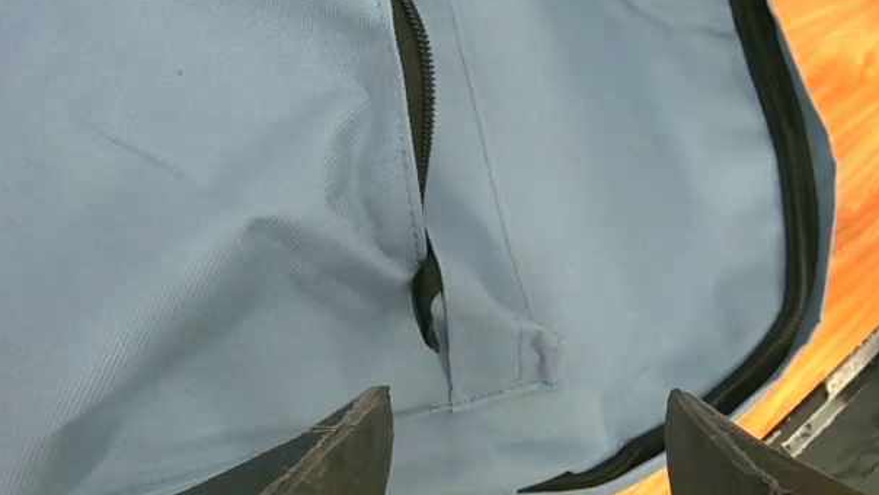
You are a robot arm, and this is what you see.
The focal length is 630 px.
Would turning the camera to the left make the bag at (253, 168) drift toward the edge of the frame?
No
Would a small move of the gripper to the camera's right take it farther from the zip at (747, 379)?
No
